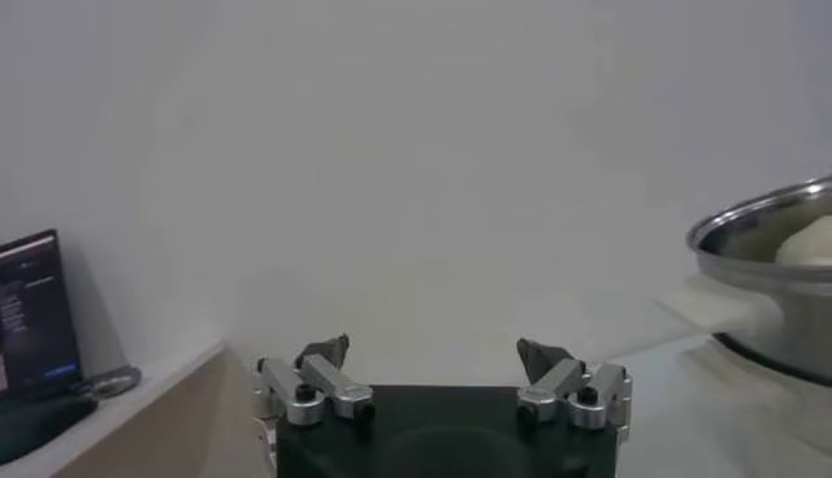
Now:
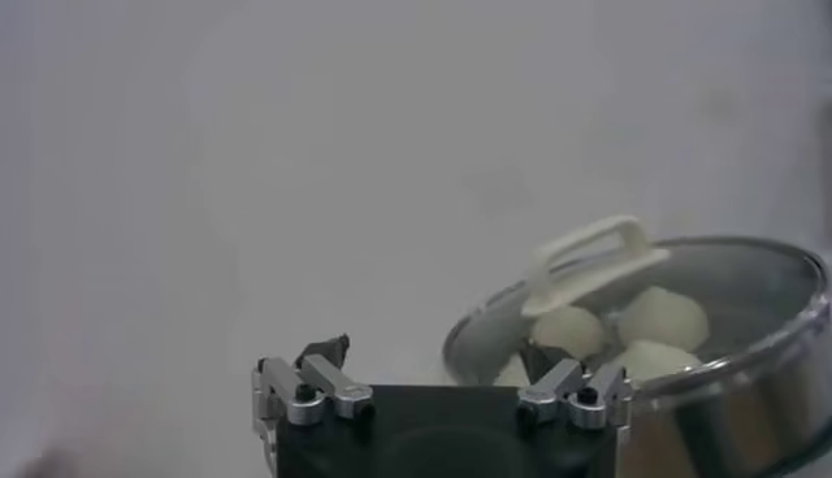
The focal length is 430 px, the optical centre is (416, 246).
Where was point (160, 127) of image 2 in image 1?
[305, 72]
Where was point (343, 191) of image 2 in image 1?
[493, 125]
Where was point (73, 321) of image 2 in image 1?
[233, 271]
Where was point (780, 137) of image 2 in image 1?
out of view
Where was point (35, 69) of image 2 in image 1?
[192, 26]
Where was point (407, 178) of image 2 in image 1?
[564, 105]
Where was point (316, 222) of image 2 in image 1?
[464, 161]
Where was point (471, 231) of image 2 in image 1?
[639, 162]
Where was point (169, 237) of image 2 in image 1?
[317, 184]
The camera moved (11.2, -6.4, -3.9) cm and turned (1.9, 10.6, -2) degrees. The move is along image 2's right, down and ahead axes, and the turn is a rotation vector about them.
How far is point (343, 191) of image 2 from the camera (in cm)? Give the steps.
Same point in image 1: (493, 125)
Lens distortion: small
With the camera's turn undone = (493, 125) rotated by (-1.9, -10.6, 2) degrees = (416, 143)
Parallax in x = 416 - 343 = 73 px
Pixels from centre = 416 - 416 = 0 px
Depth = (focal length · move right - pixels from centre · move ahead) / parallax = (430 · 11.2 - 0 · (-3.9)) / 73 = (4816 - 0) / 73 = 4816 / 73 = 66.0 cm
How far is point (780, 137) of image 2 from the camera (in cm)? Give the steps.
Same point in image 1: out of view, so can't triangulate
Estimated depth ≈ 71.6 cm
